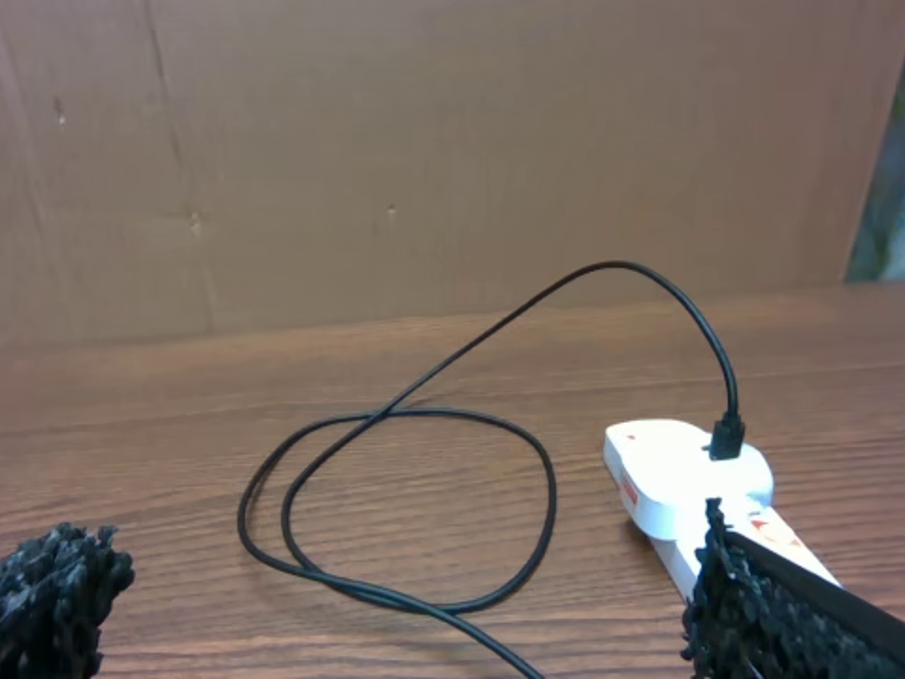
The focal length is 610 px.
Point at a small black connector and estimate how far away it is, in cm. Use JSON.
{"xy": [728, 427], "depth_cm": 29.9}
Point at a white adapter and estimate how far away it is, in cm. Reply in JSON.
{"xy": [666, 472], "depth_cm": 30.9}
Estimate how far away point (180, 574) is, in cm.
34.2
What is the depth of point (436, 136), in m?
0.57
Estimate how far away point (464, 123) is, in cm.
56.7
